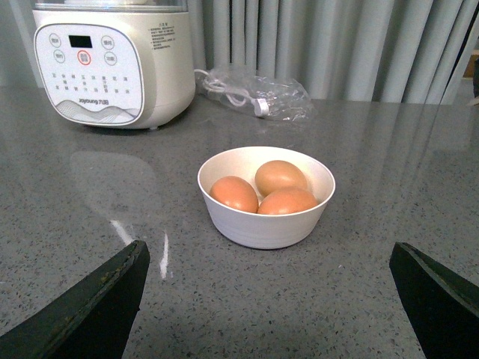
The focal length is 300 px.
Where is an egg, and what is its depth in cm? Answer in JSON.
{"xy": [232, 191], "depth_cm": 25.0}
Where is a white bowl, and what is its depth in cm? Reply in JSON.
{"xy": [251, 229], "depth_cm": 22.7}
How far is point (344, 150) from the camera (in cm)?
42.3
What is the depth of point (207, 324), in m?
0.190
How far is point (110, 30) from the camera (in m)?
0.360
